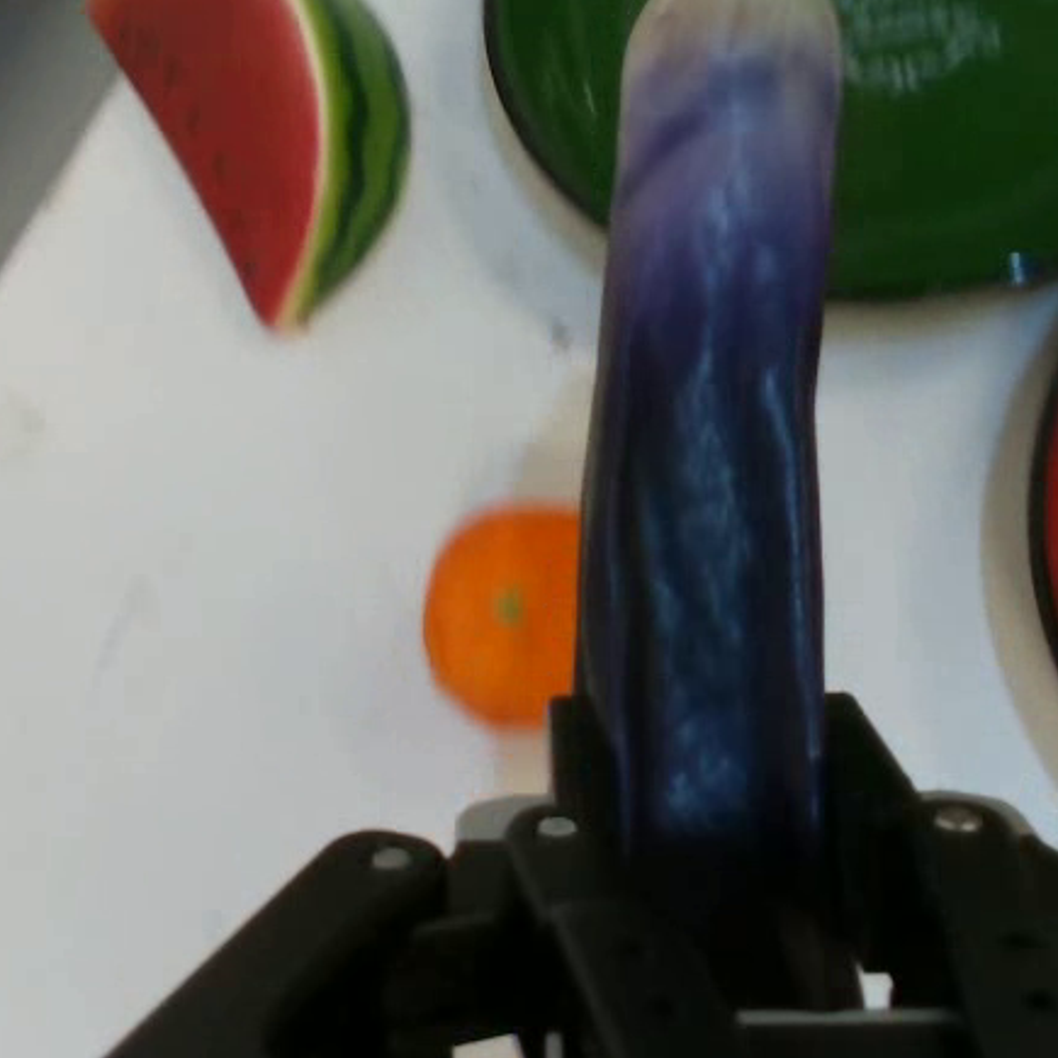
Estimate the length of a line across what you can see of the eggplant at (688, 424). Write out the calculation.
Physical span ≈ 2.5 cm
Edge pixels: (591, 422), (812, 428)
Apparent span = √((812 − 591)² + (428 − 422)²) = 221 px
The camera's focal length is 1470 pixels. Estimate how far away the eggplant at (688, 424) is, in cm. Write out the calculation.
Depth = focal length × physical span / apparent span = 1470 × 2.5 / 221 = 16.6 cm
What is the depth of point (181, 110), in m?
0.478
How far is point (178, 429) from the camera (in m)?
0.473
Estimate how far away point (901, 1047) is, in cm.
10.5
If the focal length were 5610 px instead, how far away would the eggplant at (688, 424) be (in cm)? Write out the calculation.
Depth = focal length × physical span / apparent span = 5610 × 2.5 / 221 = 63.5 cm
